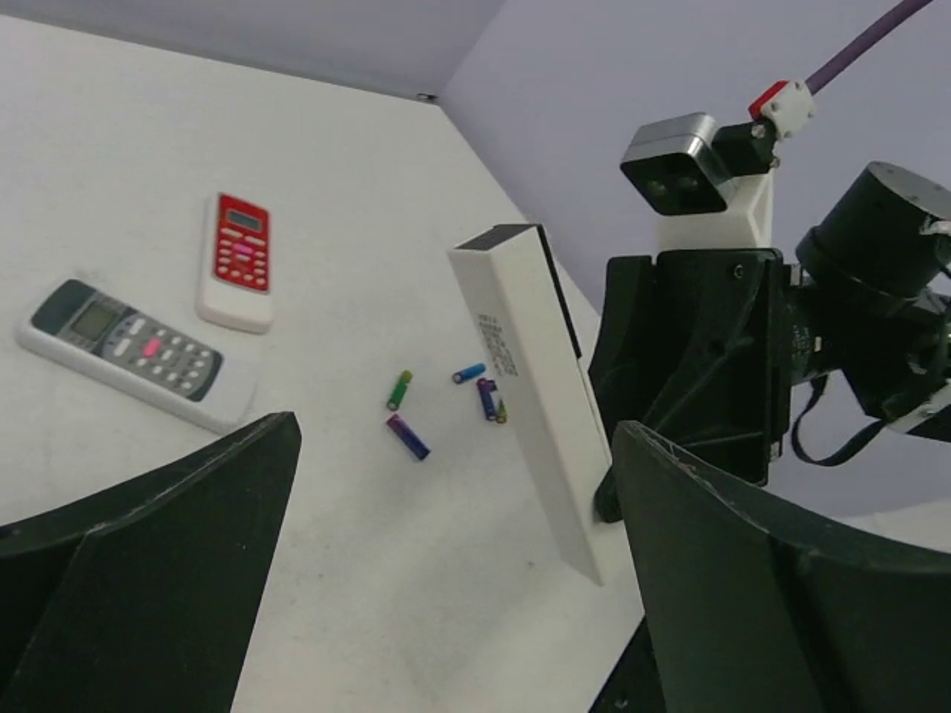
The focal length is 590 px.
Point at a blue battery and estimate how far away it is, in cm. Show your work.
Pixel: (394, 422)
Endpoints: (390, 417), (425, 455)
Size in pixels = √((425 − 390)² + (455 − 417)²) = 52 px
Real size ≈ 4.2 cm
Distance from the camera = focal length × real size / size in pixels = 590 × 4.2 / 52 = 47.7 cm
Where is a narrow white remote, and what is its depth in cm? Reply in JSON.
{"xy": [80, 327], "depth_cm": 33.6}
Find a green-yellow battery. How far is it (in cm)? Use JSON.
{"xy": [404, 379], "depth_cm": 50.0}
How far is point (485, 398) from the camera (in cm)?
56.0
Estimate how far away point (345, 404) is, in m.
0.45
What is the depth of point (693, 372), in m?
0.23
